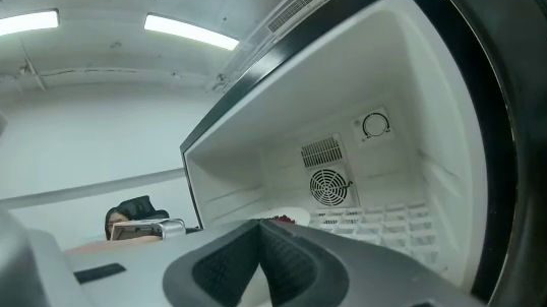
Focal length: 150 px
> width of the fan grille at (330,186), in inches? No need to be exact. Tell me briefly.
The fan grille at (330,186): about 3 inches.
> Compute the depth of the fan grille at (330,186) in camera coordinates. In inches, please. No need to be exact. Tell me briefly.
Its depth is about 11 inches.
